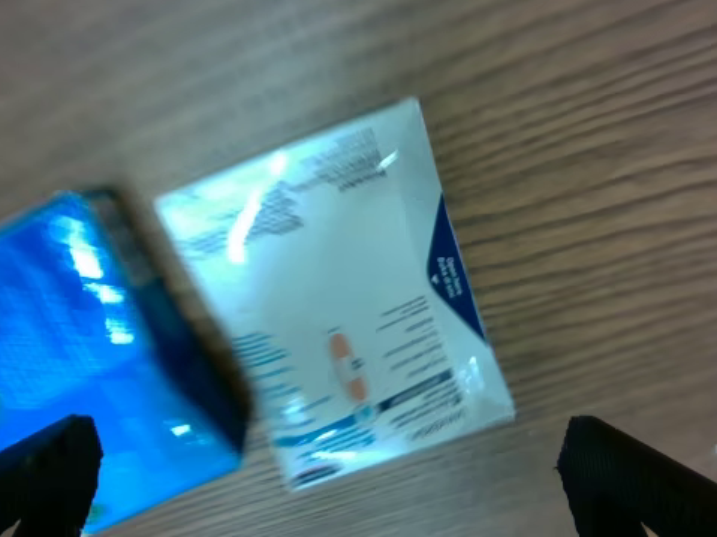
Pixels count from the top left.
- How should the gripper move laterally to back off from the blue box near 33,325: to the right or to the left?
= right
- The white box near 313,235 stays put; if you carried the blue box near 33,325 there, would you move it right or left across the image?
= right
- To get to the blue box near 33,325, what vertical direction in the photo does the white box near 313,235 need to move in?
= down
